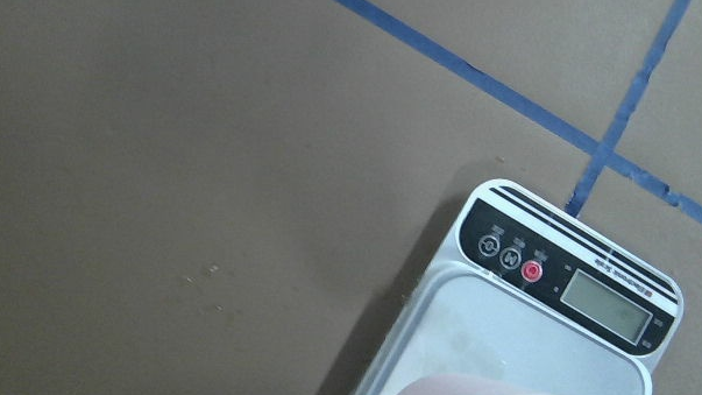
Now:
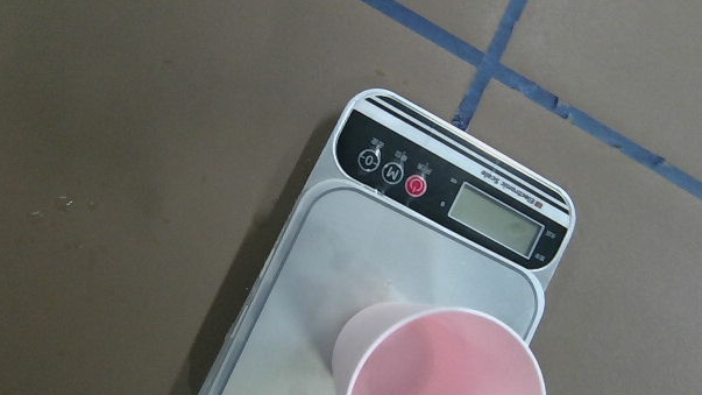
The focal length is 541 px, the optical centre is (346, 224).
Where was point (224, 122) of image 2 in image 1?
[353, 201]
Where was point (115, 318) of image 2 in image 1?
[247, 376]
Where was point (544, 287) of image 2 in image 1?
[650, 374]
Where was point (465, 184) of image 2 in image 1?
[578, 271]
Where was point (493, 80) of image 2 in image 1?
[606, 168]
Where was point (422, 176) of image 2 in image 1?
[538, 262]
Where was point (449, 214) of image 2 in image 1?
[562, 299]
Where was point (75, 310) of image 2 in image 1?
[212, 366]
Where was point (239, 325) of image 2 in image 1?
out of view
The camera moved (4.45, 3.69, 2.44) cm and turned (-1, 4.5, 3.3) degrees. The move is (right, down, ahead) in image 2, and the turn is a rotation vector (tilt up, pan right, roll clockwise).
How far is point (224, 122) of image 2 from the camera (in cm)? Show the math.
Match in image 1: (353, 201)
Lens distortion: small
Corrected for the turn = (353, 201) rotated by (1, -4.5, -3.3) degrees = (309, 192)
Shift in x = 309 - 224 = 85 px
Pixels from centre = 309 - 346 = -37 px
Depth = (focal length * move right - pixels from centre * move ahead) / shift = (541 * 4.45 - (-37) * 2.44) / 85 = (2407.45 - (-90.28)) / 85 = 2497.73 / 85 = 29.4 cm
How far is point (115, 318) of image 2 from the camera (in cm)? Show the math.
Match in image 1: (247, 376)
Lens distortion: small
Corrected for the turn = (247, 376) rotated by (1, -4.5, -3.3) degrees = (212, 375)
Shift in x = 212 - 115 = 97 px
Pixels from centre = 212 - 346 = -134 px
Depth = (focal length * move right - pixels from centre * move ahead) / shift = (541 * 4.45 - (-134) * 2.44) / 97 = (2407.45 - (-326.96)) / 97 = 2734.41 / 97 = 28.2 cm
